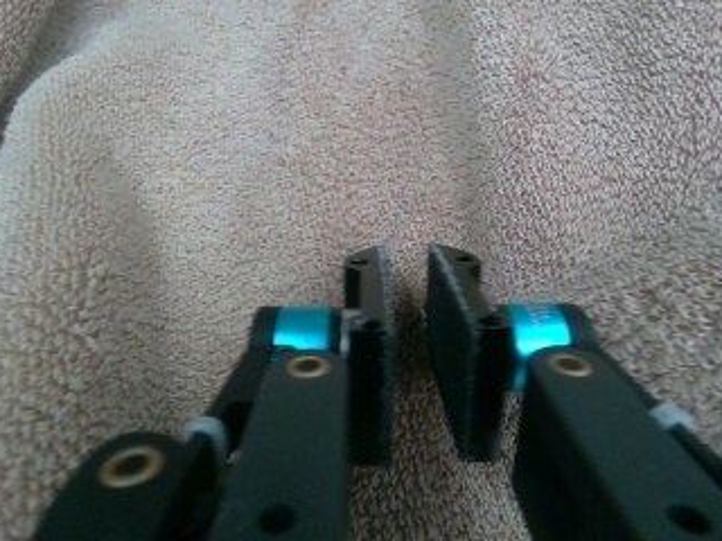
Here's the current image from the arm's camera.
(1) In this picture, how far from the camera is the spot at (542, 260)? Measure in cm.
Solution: Approximately 12.2 cm.
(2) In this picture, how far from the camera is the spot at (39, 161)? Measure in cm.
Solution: Approximately 12.4 cm.
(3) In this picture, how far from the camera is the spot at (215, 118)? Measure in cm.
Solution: Approximately 15.1 cm.
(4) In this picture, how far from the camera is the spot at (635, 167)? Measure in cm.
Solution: Approximately 13.1 cm.
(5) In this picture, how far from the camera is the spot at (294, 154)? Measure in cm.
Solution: Approximately 14.3 cm.
